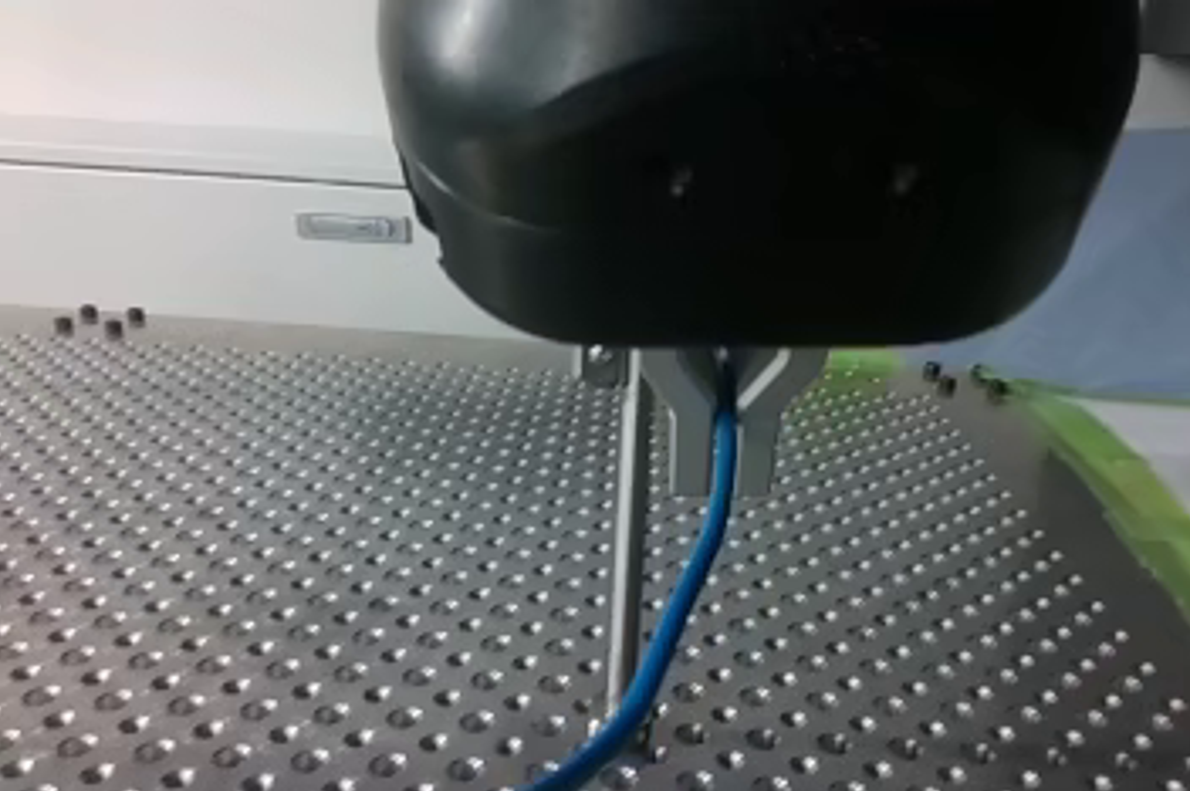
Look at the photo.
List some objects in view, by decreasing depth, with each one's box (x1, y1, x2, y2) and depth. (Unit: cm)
1. green tape: [828, 348, 903, 375], 66.4 cm
2. metal post: [605, 352, 656, 717], 24.9 cm

